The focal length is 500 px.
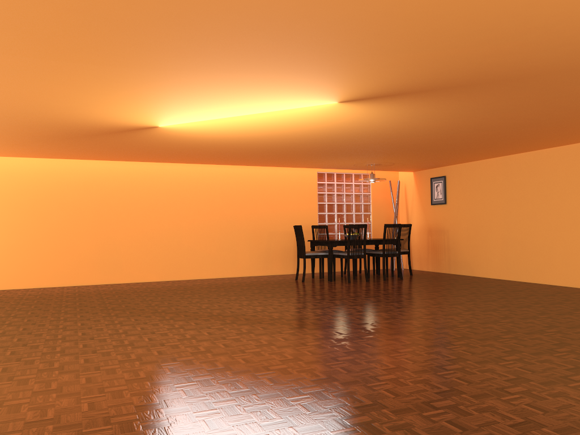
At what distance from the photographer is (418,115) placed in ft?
14.2

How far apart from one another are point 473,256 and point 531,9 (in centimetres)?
574

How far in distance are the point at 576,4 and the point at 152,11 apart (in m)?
1.85

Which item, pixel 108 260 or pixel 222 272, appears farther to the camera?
pixel 222 272

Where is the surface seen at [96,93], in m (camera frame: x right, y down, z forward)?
(-1.34, -0.86, 3.48)

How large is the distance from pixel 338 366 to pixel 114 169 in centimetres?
551

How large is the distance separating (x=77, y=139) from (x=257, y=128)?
6.32ft

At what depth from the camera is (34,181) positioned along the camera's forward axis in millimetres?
6834

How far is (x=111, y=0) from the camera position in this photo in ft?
6.83

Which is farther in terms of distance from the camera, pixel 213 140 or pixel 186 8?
pixel 213 140

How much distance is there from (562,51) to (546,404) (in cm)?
188

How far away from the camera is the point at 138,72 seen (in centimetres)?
303

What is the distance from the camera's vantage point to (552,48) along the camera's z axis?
2730 mm

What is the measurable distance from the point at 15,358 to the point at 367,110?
10.0 ft

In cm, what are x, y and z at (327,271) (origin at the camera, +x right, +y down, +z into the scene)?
(63, 91, 858)

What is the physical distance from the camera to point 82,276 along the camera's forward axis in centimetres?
704

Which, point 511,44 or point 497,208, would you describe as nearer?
point 511,44

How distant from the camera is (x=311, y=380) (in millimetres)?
2501

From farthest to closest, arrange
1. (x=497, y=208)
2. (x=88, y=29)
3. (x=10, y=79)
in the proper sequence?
(x=497, y=208)
(x=10, y=79)
(x=88, y=29)

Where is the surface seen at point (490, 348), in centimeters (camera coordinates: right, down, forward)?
(123, 81, 309)

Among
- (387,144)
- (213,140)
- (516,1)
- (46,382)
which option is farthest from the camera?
(387,144)

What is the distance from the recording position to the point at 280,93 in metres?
3.56

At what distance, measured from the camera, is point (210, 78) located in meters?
3.18
